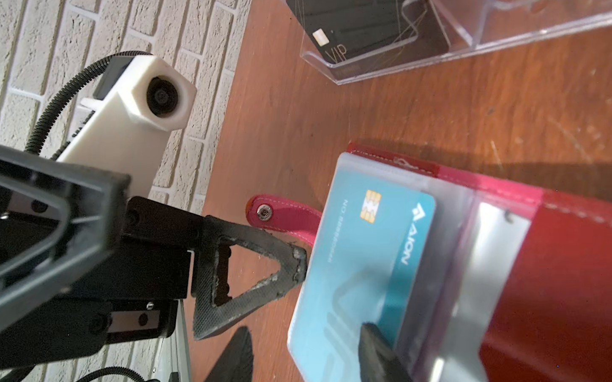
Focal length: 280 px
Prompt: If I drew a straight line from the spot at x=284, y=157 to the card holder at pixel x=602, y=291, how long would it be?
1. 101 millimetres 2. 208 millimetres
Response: 2

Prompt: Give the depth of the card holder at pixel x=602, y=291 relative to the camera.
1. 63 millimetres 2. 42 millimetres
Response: 1

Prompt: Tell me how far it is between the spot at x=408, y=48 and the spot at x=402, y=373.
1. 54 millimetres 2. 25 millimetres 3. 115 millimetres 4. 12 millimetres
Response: 3

